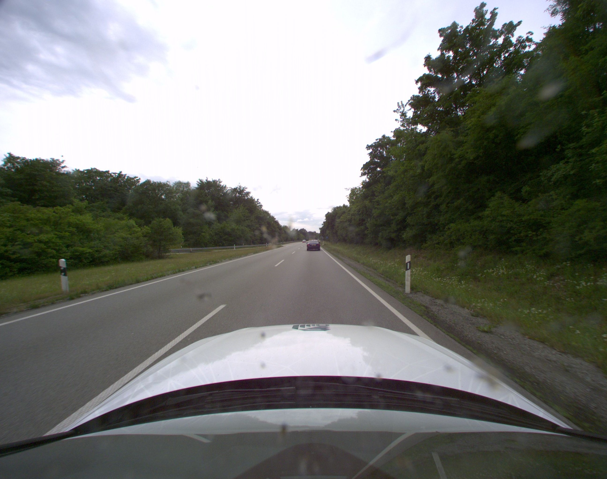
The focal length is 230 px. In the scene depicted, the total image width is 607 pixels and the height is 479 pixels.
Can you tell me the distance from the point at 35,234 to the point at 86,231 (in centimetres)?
459

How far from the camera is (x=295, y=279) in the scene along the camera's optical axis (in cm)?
859

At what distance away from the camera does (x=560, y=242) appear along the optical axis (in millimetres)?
6316

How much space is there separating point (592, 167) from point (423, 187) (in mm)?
8824

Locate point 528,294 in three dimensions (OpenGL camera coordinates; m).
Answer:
(5.91, -1.50, -6.09)

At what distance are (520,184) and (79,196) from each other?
73.2m

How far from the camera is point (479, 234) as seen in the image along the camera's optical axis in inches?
385

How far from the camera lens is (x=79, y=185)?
50.0 metres

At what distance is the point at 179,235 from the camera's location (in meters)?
30.0

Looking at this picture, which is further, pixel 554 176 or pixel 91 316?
pixel 554 176

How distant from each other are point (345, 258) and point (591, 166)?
14094 mm

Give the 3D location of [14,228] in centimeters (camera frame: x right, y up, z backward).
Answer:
(-1990, 65, -1543)

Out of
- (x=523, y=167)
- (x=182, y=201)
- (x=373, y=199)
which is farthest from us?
(x=182, y=201)

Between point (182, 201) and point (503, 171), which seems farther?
point (182, 201)

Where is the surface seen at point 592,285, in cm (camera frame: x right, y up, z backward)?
(650, -107, -519)

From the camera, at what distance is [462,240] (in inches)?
357

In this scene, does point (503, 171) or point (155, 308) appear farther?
point (503, 171)

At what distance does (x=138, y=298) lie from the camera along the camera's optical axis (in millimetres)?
6310

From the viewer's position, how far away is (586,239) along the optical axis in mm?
5949

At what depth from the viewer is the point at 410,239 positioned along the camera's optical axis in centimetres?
1689

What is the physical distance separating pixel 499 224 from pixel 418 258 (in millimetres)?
5946

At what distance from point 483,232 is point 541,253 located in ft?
6.13

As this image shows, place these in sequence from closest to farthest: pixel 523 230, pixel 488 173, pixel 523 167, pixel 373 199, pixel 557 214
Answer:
1. pixel 557 214
2. pixel 523 230
3. pixel 523 167
4. pixel 488 173
5. pixel 373 199
